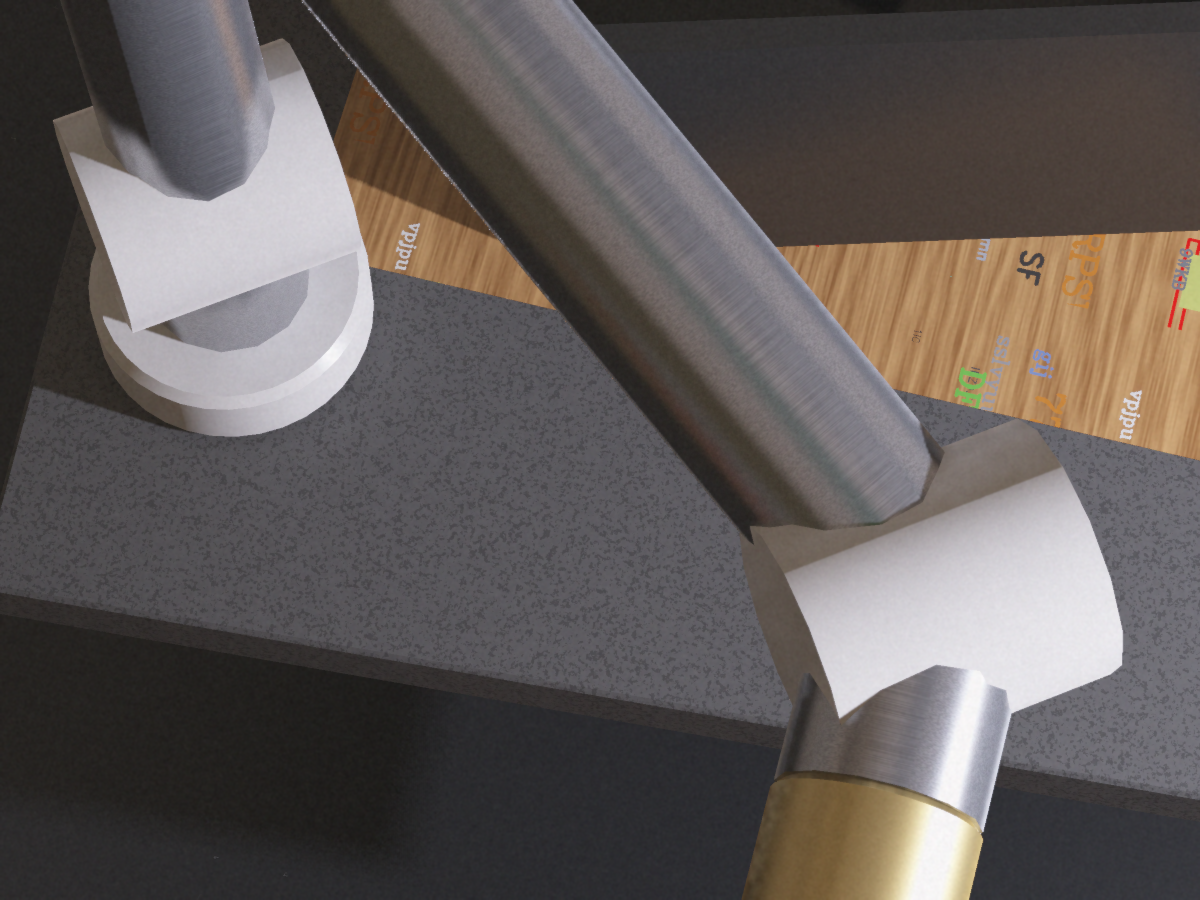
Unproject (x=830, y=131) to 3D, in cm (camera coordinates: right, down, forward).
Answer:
(9.1, -12.6, 159.2)

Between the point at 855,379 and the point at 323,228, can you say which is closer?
the point at 855,379

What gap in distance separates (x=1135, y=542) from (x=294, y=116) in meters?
0.384

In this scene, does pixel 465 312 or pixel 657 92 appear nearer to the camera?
pixel 657 92

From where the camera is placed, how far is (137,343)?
1.632 metres

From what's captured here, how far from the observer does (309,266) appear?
1.571 m

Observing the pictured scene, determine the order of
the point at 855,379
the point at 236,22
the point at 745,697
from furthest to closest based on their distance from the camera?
the point at 745,697 > the point at 236,22 > the point at 855,379

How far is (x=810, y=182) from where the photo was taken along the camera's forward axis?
5.353 feet

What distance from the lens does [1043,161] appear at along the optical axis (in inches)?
63.86

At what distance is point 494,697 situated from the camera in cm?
163.3

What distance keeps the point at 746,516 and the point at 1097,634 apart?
116 millimetres

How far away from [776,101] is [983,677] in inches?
14.91

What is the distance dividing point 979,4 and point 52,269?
31.54 inches

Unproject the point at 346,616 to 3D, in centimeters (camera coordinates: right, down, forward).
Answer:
(-10.2, 6.7, 162.1)

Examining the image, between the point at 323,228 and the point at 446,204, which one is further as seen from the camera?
the point at 446,204

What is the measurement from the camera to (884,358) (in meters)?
1.663

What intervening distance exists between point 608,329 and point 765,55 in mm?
295

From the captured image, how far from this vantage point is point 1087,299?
1673 mm

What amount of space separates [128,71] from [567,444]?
0.277 metres

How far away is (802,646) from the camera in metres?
1.262

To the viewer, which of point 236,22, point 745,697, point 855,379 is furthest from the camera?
point 745,697

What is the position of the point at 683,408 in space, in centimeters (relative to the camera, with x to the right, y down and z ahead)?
(2.6, -1.3, 126.5)

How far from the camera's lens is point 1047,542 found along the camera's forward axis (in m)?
1.250
